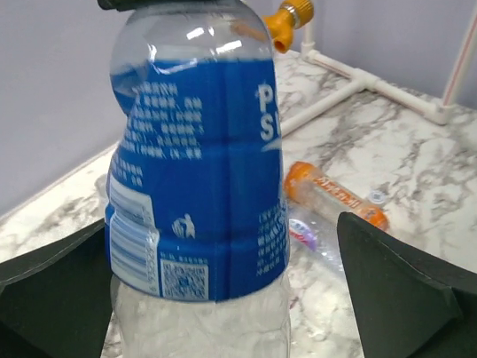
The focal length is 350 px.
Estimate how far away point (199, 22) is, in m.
0.075
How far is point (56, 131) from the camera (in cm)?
65.6
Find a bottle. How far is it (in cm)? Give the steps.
Location: (308, 186)
Endpoints: (327, 219), (345, 188)
Size in the image = √((345 − 327)² + (219 − 188)²) = 36 px
Physical size ≈ 5.6 cm
Distance = focal length × physical size ÷ size in the image = 350 × 5.6 ÷ 36 = 54.4 cm
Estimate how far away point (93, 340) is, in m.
0.112
